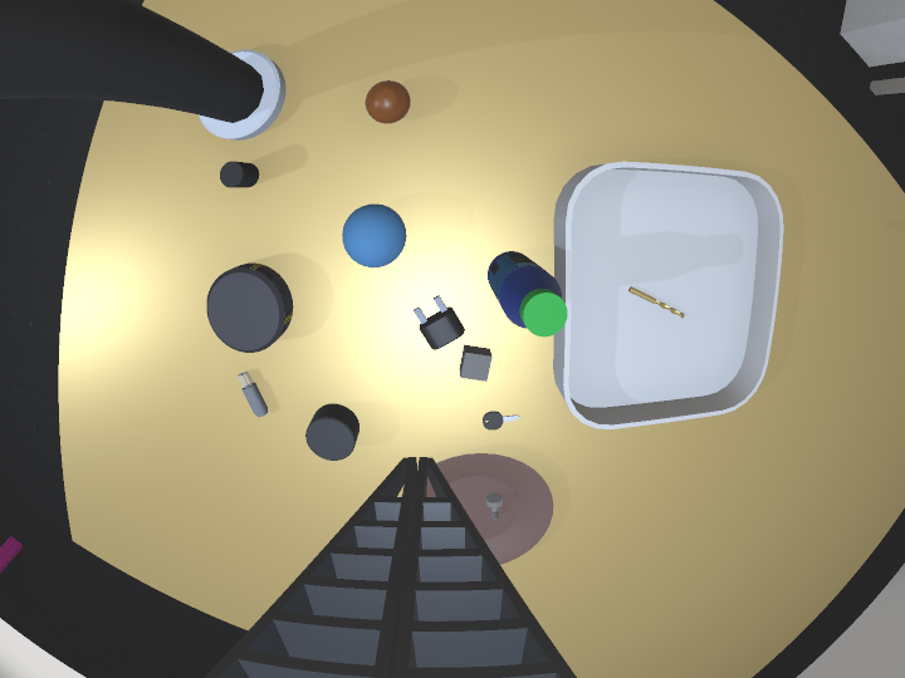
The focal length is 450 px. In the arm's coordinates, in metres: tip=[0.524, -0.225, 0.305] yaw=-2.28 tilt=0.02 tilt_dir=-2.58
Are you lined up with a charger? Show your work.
Charger: at (440, 325)
Where the gripper would land: (432, 277)
Offset right in the picture: about 0.008 m
Offset up in the picture: about -0.041 m
Picture right, in the arm's axes = (cos(yaw), sin(yaw)) = (cos(-2.28), sin(-2.28)) = (-0.651, -0.759)
Picture up, in the arm's axes = (-sin(yaw), cos(yaw)) = (0.759, -0.651)
Move = offset right * picture right + offset up * picture up = 0.008 * (-0.651, -0.759) + (-0.041) * (0.759, -0.651) = (-0.036, 0.021) m
Goal = tip + move = (0.524, -0.225) + (-0.036, 0.021) = (0.488, -0.204) m
Distance to move = sqrt((-0.036)^2 + 0.021^2) = 0.042 m
Lined up (within 0.02 m)? 0.042 >= 0.02, so no
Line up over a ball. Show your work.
Ball: at (373, 235)
Where the gripper would land: (432, 277)
Offset right in the picture: about -0.046 m
Offset up in the picture: about 0.046 m
Picture right, in the arm's axes = (cos(yaw), sin(yaw)) = (cos(-2.28), sin(-2.28)) = (-0.651, -0.759)
Picture up, in the arm's axes = (-sin(yaw), cos(yaw)) = (0.759, -0.651)
Move = offset right * picture right + offset up * picture up = -0.046 * (-0.651, -0.759) + 0.046 * (0.759, -0.651) = (0.065, 0.005) m
Goal = tip + move = (0.524, -0.225) + (0.065, 0.005) = (0.589, -0.220) m
Distance to move = sqrt(0.065^2 + 0.005^2) = 0.065 m
Already lined up (within 0.02 m)? 0.065 >= 0.02, so no
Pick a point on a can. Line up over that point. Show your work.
Can: at (249, 306)
Where the gripper would land: (432, 277)
Offset right in the picture: about -0.174 m
Offset up in the picture: about -0.016 m
Picture right, in the arm's axes = (cos(yaw), sin(yaw)) = (cos(-2.28), sin(-2.28)) = (-0.651, -0.759)
Picture up, in the arm's axes = (-sin(yaw), cos(yaw)) = (0.759, -0.651)
Move = offset right * picture right + offset up * picture up = -0.174 * (-0.651, -0.759) + (-0.016) * (0.759, -0.651) = (0.101, 0.142) m
Goal = tip + move = (0.524, -0.225) + (0.101, 0.142) = (0.625, -0.083) m
Distance to move = sqrt(0.101^2 + 0.142^2) = 0.174 m
Already lined up (within 0.02 m)? 0.174 >= 0.02, so no
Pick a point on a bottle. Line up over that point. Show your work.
Bottle: at (527, 294)
Where the gripper would land: (432, 277)
Offset right in the picture: about 0.066 m
Offset up in the picture: about 0.013 m (as if seen from straight overhead; perspective puts the point's pixel below the landing spot)
Picture right, in the arm's axes = (cos(yaw), sin(yaw)) = (cos(-2.28), sin(-2.28)) = (-0.651, -0.759)
Picture up, in the arm's axes = (-sin(yaw), cos(yaw)) = (0.759, -0.651)
Move = offset right * picture right + offset up * picture up = 0.066 * (-0.651, -0.759) + 0.013 * (0.759, -0.651) = (-0.033, -0.059) m
Goal = tip + move = (0.524, -0.225) + (-0.033, -0.059) = (0.491, -0.284) m
Distance to move = sqrt((-0.033)^2 + (-0.059)^2) = 0.068 m
Already lined up (within 0.02 m)? 0.068 >= 0.02, so no
